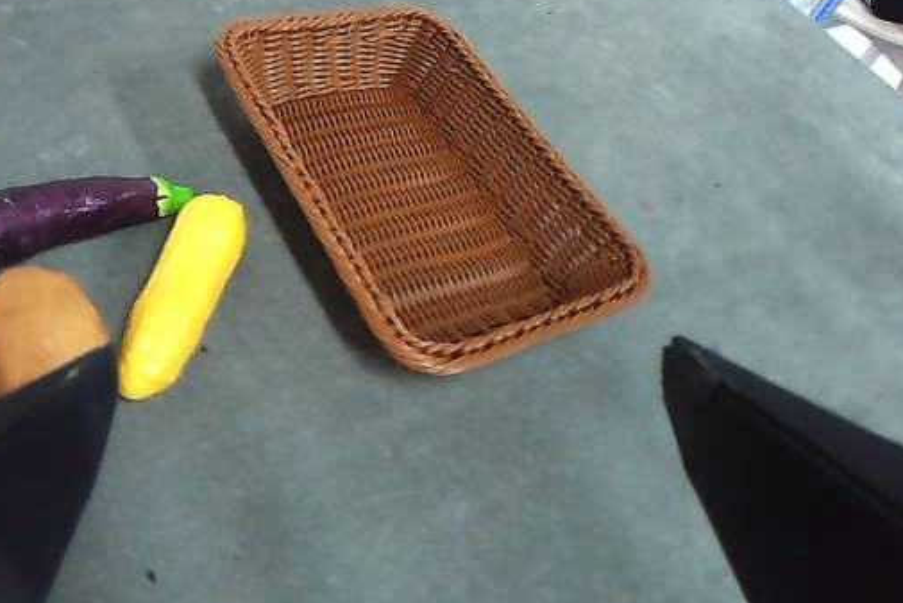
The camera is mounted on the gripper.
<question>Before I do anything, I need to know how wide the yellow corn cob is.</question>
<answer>4.0 cm.</answer>
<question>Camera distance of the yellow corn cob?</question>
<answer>43.0 cm.</answer>
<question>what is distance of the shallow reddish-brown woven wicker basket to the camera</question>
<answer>58.8 cm.</answer>
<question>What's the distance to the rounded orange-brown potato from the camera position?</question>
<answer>37.1 cm.</answer>
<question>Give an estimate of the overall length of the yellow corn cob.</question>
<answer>12.8 cm.</answer>
